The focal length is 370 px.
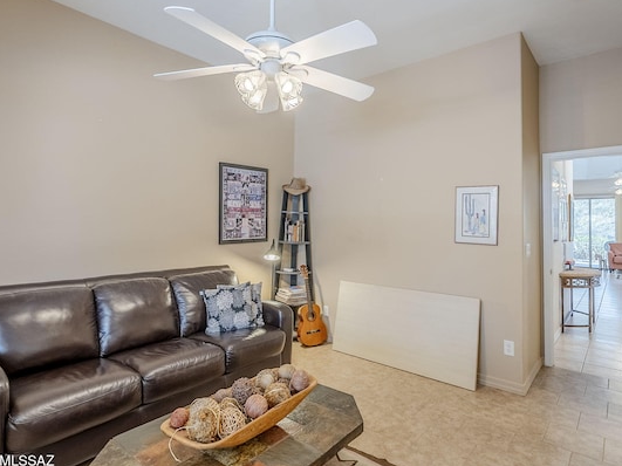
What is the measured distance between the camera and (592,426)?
2.43m

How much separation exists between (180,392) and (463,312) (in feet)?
7.64

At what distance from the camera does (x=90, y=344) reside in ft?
8.28

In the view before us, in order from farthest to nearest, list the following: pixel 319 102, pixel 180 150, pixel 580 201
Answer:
pixel 580 201
pixel 319 102
pixel 180 150

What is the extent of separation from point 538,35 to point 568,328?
12.0 ft

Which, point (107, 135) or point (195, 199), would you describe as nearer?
point (107, 135)

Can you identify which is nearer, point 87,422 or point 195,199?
point 87,422

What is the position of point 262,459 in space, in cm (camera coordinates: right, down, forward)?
(-18, 88, 145)

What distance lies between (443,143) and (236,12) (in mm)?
2023

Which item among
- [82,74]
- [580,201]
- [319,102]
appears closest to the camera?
[82,74]

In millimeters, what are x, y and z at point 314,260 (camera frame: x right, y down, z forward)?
(49, 329, 4427)

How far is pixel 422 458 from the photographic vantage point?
2150 mm

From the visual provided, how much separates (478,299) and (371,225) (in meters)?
1.27

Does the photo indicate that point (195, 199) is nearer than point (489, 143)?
No

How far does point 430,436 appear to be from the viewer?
7.79ft

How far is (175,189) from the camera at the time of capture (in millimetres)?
3477

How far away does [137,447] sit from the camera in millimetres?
1510

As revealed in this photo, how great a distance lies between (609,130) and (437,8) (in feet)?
6.15

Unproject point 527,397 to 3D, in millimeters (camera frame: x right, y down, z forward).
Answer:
(1727, 1310, 2873)

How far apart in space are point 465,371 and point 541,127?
94.4 inches

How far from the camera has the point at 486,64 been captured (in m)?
3.09

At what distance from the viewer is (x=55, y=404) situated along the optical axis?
1904 mm

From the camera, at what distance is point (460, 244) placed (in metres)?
3.25
